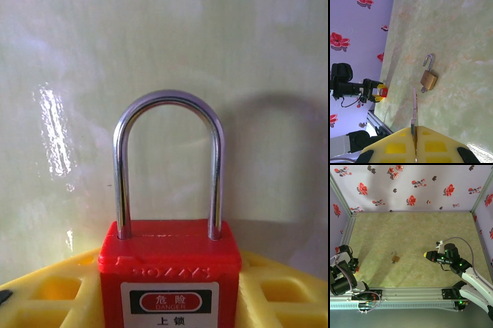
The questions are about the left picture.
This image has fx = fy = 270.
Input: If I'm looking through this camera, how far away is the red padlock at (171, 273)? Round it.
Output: ~3 in
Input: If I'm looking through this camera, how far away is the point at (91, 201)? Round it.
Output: ~3 in
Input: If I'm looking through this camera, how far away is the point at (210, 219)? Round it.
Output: ~3 in
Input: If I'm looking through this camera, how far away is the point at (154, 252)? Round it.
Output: ~3 in
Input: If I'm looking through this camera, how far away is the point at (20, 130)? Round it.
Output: ~3 in
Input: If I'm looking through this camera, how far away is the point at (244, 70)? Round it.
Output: ~3 in
